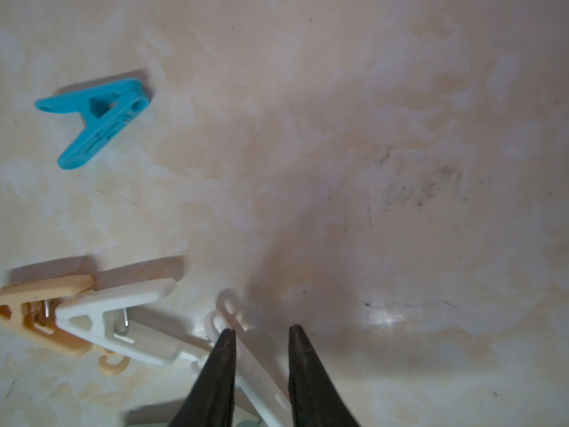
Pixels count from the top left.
Prompt: Say the depth of the white clothespin at [256, 373]. (in inches) A rough figure will do.
Response: 4 in

